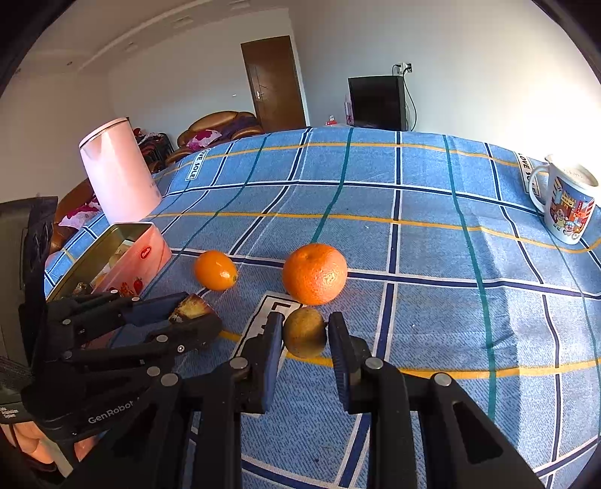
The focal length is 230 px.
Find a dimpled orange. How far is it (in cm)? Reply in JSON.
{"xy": [314, 275], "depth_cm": 15.1}
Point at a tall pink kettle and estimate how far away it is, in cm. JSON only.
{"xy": [128, 194], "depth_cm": 33.8}
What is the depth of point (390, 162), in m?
0.293
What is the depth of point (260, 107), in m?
3.499
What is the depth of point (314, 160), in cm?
32.9
